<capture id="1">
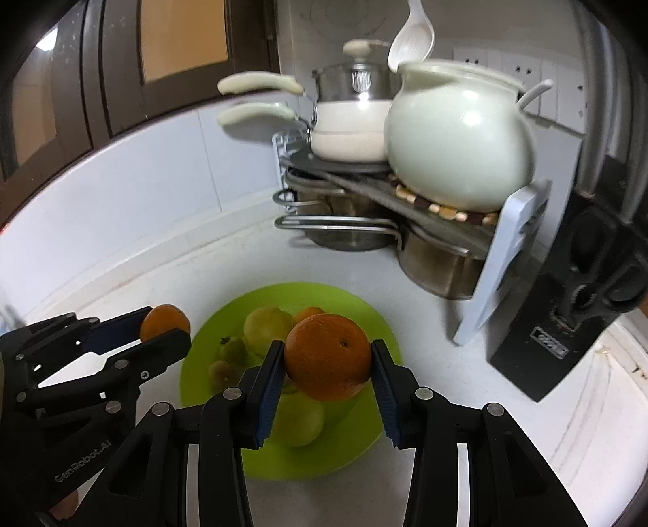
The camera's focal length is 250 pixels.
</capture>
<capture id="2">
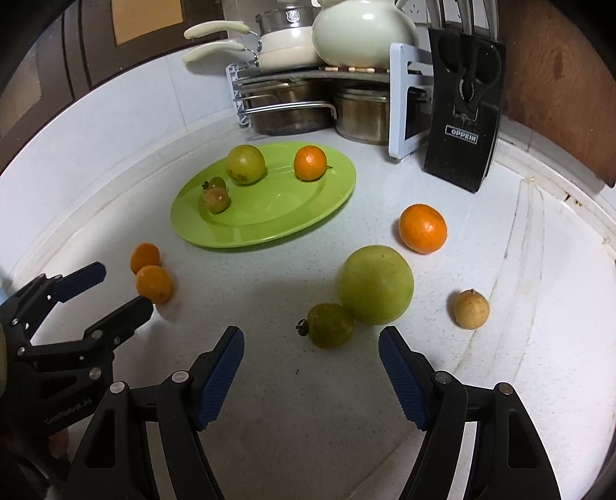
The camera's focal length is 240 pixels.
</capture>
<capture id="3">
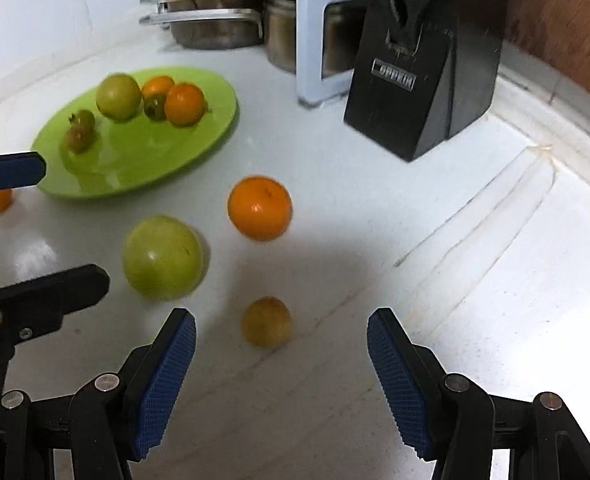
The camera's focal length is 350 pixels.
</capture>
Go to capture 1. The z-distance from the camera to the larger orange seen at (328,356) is ten centimetres.
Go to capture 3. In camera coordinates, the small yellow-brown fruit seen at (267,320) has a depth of seventeen centimetres.
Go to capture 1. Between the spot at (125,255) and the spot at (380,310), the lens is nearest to the spot at (380,310).
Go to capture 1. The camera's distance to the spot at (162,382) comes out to twenty-two centimetres.
